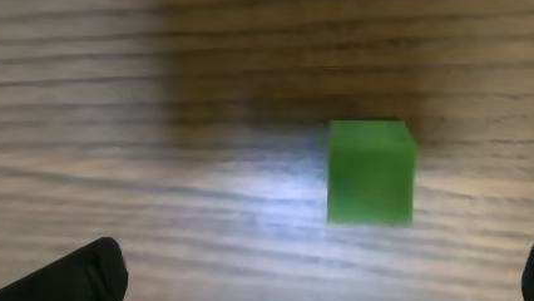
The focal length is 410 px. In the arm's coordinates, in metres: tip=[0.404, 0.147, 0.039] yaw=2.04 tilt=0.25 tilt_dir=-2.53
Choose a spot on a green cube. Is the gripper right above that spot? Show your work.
Green cube: pixel (370, 173)
Spot straight below the gripper: (327, 211)
Error right in the picture ≈ 0.013 m
Error up in the picture ≈ 0.012 m
Picture right, in the arm's axes = (cos(yaw), sin(yaw)) = (cos(2.04), sin(2.04)) = (-0.452, 0.892)
Picture up, in the arm's axes = (-sin(yaw), cos(yaw)) = (-0.892, -0.452)
Move = error right * picture right + error up * picture up = 0.013 * (-0.452, 0.892) + 0.012 * (-0.892, -0.452) = (-0.017, 0.006) m
Target = tip + move = (0.404, 0.147) + (-0.017, 0.006) = (0.387, 0.153) m
Distance to move = sqrt((-0.017)^2 + 0.006^2) = 0.018 m
Lined up (within 0.02 m)? 0.018 < 0.02, so yes
